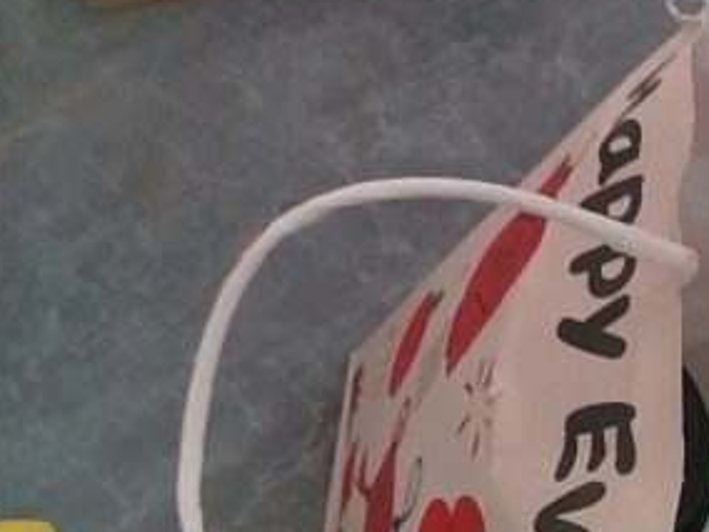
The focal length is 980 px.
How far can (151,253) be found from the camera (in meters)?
0.417

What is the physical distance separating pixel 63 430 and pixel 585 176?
253 millimetres

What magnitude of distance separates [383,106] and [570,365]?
0.313 m

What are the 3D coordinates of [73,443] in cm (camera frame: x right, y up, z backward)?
(-10.4, -6.5, -38.1)

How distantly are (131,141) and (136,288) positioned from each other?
0.068 metres

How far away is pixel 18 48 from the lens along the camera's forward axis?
0.435 m

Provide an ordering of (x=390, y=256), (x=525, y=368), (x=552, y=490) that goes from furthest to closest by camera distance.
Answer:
(x=390, y=256)
(x=525, y=368)
(x=552, y=490)

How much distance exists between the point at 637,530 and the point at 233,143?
1.074 ft

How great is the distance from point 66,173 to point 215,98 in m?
0.075

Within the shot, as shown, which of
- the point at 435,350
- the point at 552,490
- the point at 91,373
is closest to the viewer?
the point at 552,490

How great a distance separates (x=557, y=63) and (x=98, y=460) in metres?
0.304

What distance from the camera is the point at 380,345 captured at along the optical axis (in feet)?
1.184

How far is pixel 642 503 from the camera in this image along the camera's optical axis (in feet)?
0.494

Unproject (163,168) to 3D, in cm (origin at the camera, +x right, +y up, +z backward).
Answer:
(-8.2, 4.3, -43.2)

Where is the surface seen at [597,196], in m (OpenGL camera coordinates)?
(0.049, 0.014, -0.191)

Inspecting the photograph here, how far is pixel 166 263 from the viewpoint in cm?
41.6

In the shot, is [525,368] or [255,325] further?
[255,325]

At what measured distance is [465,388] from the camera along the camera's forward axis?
0.219 m

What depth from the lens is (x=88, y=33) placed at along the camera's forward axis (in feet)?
1.469

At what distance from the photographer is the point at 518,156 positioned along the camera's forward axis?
48.5 centimetres

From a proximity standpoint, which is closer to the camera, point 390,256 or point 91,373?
point 91,373

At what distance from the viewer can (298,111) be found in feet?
1.513

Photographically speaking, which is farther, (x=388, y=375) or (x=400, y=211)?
(x=400, y=211)
